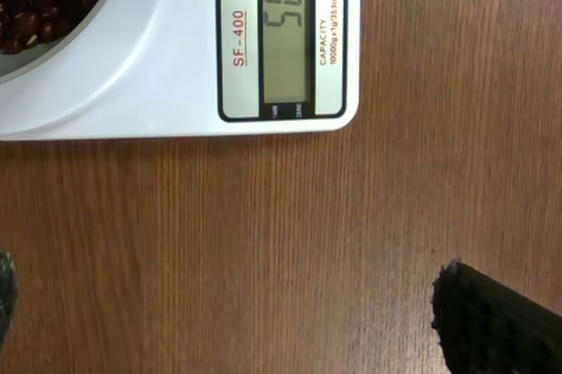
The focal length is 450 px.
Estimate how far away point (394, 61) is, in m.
0.212
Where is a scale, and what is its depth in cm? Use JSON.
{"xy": [212, 53], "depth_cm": 18.5}
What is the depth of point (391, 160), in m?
0.218
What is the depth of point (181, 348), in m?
0.225
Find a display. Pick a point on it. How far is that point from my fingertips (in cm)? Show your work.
Where the fingertips would meet: at (228, 285), depth ~ 9.5 cm
Display: at (285, 67), depth ~ 19.1 cm
Ahead = object depth - fingertip depth = 19.1 - 9.5 = 9.6 cm
Right of the fingertips ~ 2.3 cm
Down from the fingertips ~ -5.8 cm
Total distance = sqrt(ahead**2 + right**2 + down**2) = sqrt(9.6**2 + 2.3**2 + (-5.8)**2) = 11.4 cm
